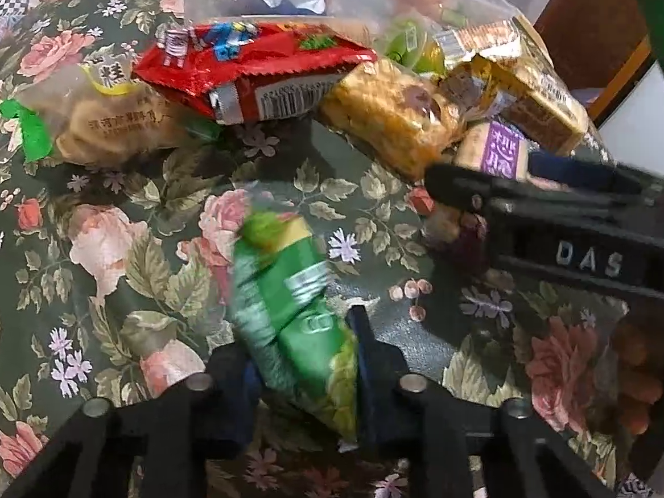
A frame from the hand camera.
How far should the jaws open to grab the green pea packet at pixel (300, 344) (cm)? 2.6
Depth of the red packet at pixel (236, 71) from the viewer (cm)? 11.3
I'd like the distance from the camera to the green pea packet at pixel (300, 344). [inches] 3.5
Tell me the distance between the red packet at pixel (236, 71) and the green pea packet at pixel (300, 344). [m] 0.092
